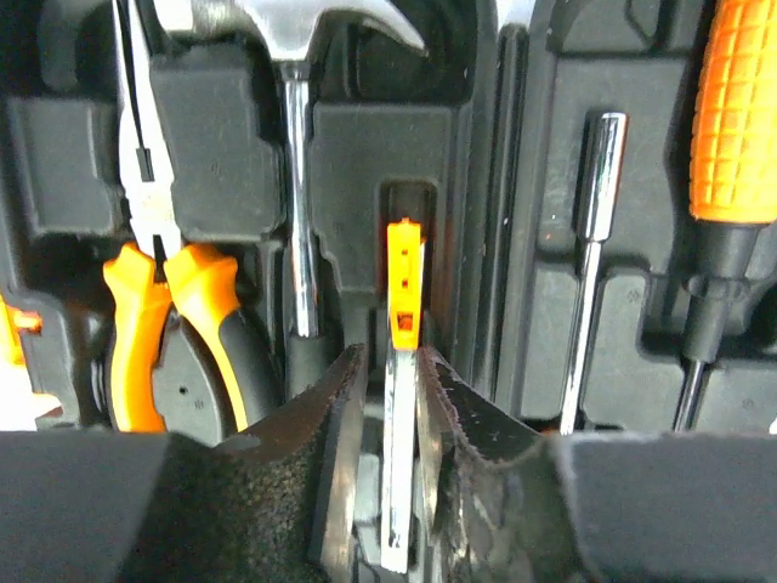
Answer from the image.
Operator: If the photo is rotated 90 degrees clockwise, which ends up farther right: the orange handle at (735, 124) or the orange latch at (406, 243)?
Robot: The orange handle.
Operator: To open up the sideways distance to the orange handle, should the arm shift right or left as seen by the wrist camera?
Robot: Left.
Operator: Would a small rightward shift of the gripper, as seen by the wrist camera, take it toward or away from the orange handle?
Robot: Toward.
